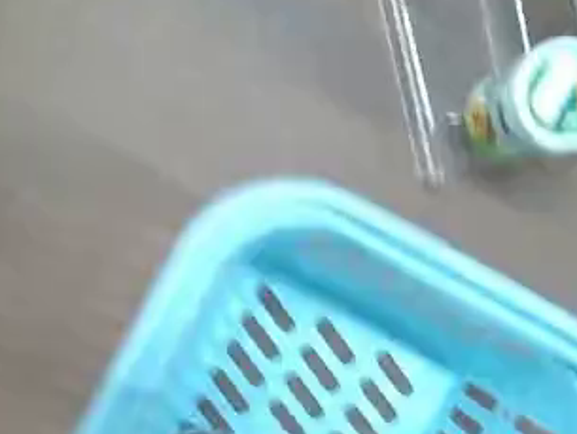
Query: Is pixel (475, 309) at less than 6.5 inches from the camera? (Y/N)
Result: N
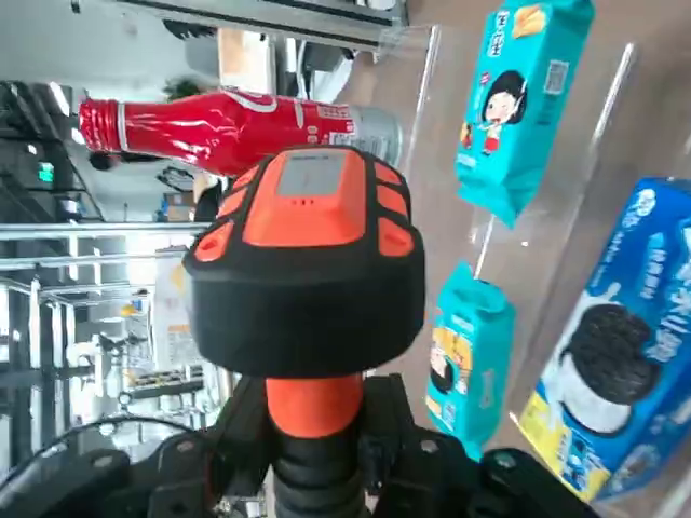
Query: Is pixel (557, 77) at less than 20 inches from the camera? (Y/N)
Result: Y
